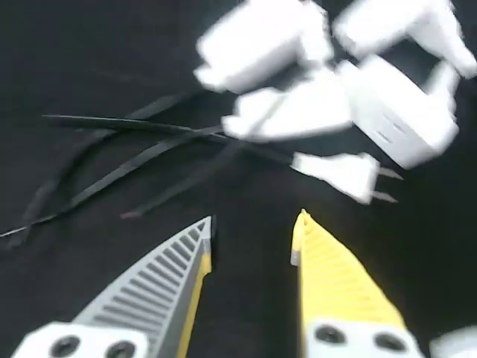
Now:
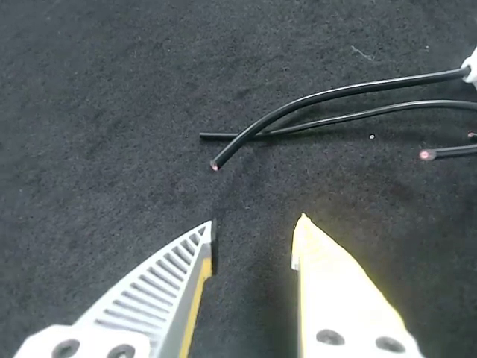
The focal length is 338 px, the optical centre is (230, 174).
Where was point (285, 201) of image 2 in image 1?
[96, 234]
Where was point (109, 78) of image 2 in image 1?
out of view
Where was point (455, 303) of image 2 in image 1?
[240, 271]
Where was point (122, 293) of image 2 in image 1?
on the gripper
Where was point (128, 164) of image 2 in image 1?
out of view
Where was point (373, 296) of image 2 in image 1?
on the gripper
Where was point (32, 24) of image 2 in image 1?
out of view
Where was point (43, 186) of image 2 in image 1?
out of view
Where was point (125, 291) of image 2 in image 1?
on the gripper
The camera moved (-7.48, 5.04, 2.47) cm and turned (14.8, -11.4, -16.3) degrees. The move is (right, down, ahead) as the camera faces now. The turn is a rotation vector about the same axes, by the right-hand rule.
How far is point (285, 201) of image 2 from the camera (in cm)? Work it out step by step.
Match in image 1: (96, 234)
Lens distortion: small
Corrected for the turn = (96, 234) rotated by (-14.8, 11.4, 16.3) degrees = (139, 290)
Parallax in x = 139 - 285 = -146 px
Pixels from centre = 139 - 230 = -91 px
Depth = (focal length · move right - pixels from centre · move ahead) / parallax = (338 · (-7.48) - (-91) · 2.47) / (-146) = (-2528.24 - (-224.77)) / (-146) = -2303.47 / (-146) = 15.8 cm
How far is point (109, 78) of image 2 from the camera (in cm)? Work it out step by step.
Match in image 1: out of view, so can't triangulate
Depth ≈ 18.7 cm
